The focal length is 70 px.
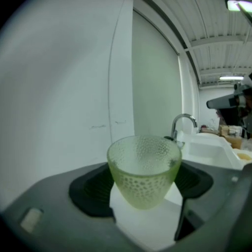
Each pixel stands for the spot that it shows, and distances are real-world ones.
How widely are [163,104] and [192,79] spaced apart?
2.08 m

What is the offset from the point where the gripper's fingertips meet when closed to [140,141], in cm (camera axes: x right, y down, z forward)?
(-0.5, -2.8, 0.6)

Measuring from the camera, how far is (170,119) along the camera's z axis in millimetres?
869

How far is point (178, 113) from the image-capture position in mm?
1104

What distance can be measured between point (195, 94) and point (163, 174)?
98.94 inches

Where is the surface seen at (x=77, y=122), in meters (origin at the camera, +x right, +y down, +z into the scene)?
(-0.138, -0.010, 0.199)

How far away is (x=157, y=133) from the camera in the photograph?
0.69 metres

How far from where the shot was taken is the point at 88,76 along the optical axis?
0.20 metres

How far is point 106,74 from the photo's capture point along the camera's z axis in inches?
8.98

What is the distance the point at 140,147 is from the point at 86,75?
0.826ft

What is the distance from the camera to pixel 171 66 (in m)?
0.84

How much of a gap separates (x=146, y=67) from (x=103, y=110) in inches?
23.28

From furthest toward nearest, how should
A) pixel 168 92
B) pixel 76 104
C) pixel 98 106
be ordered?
pixel 168 92
pixel 98 106
pixel 76 104

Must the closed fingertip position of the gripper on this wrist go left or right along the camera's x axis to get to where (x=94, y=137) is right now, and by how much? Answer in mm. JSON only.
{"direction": "left", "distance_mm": 126}

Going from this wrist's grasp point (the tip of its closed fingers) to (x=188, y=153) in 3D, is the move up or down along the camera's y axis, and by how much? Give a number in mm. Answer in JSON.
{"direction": "down", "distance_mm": 231}

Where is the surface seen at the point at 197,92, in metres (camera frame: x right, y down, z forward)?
(2.559, -1.268, 1.808)

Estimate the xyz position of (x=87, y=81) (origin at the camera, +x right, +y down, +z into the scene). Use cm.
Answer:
(-12.0, -13.2, 20.0)

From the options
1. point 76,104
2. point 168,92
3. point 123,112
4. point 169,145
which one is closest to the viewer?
point 169,145

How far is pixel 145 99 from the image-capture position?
54.1 centimetres

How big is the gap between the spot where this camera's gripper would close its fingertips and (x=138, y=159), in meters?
0.01

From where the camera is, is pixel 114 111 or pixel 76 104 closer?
pixel 76 104

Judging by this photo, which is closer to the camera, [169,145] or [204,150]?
[169,145]

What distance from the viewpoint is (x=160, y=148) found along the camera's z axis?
0.10 metres

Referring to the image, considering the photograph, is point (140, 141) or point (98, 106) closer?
point (140, 141)

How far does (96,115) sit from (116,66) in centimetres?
20.5

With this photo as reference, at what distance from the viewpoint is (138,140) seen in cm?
11.3

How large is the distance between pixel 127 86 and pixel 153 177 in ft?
1.02
